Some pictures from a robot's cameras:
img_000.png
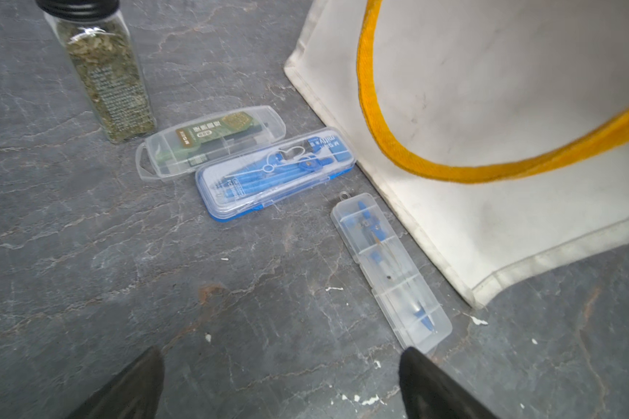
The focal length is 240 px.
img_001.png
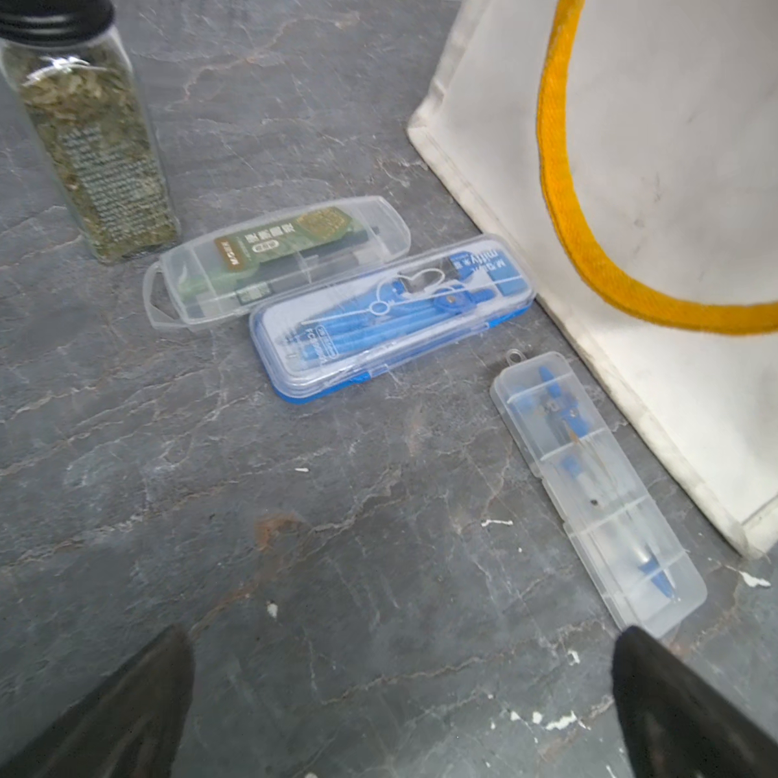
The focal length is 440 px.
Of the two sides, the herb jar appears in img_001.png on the left.
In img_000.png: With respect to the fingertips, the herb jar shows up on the left side of the frame.
